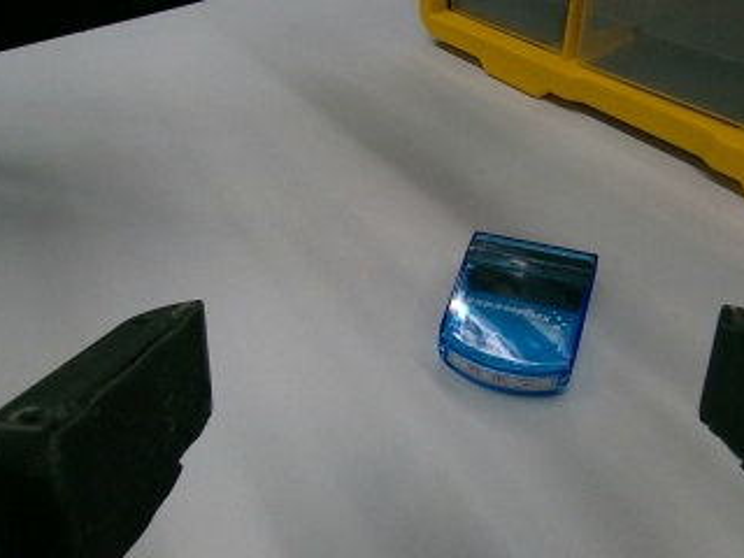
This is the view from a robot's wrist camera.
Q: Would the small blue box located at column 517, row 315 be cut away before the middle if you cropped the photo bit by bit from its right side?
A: yes
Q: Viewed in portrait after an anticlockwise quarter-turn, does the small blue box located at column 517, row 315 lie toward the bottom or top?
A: top
